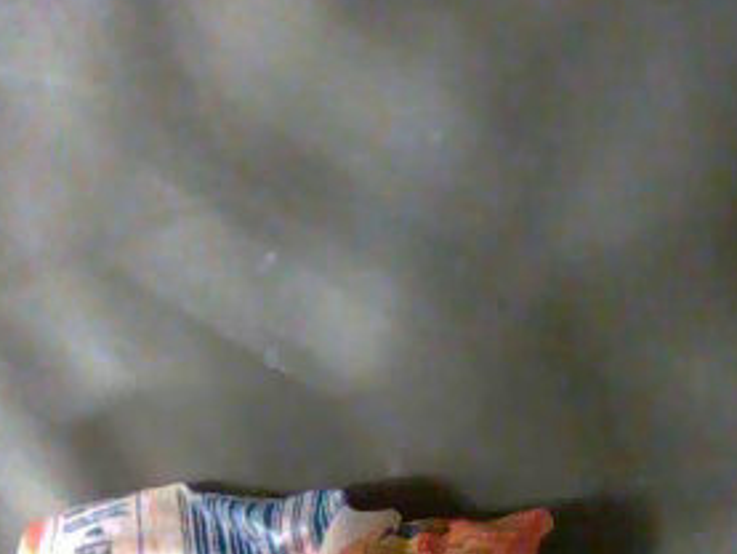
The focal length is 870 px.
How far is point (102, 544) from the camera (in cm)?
10.3
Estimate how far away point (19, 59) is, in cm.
9.0
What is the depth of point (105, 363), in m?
0.102
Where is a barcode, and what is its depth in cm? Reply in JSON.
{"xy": [240, 531], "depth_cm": 10.0}
